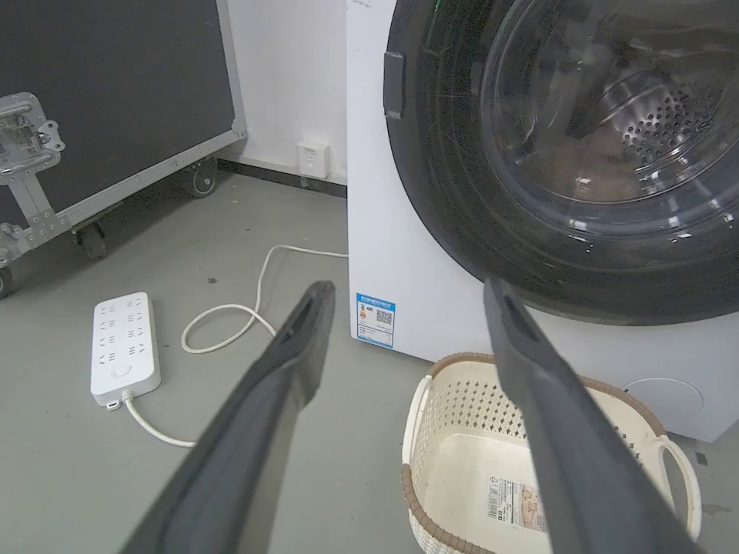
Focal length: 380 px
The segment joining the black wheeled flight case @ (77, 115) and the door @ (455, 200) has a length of 30.7 in.
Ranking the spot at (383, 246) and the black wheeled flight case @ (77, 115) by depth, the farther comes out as the black wheeled flight case @ (77, 115).
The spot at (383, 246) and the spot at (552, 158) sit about 10.1 in from each other.
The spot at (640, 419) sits 17.3 in from the camera.
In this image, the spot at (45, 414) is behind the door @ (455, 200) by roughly 8.2 in.
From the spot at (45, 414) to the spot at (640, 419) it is 34.9 in.
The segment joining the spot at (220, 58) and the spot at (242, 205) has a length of 16.2 in.
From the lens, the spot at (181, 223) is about 43.6 in away.
